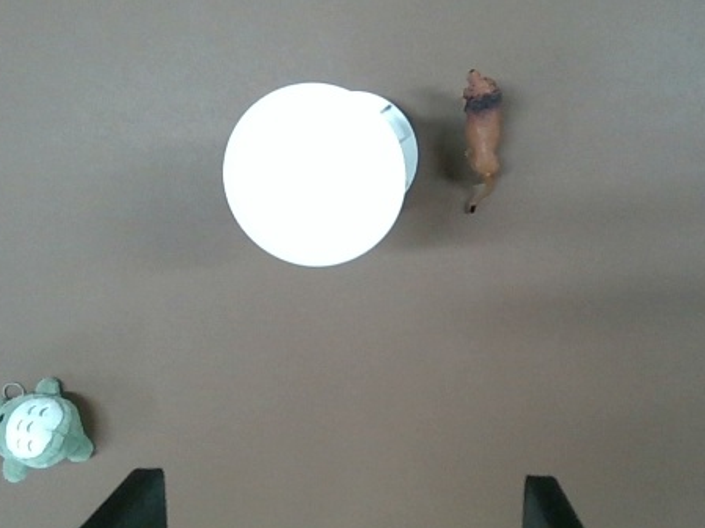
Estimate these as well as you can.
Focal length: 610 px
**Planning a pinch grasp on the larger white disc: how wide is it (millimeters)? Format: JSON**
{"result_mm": 116}

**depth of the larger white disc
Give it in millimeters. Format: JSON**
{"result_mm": 387}

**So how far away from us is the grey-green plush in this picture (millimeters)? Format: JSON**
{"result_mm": 619}

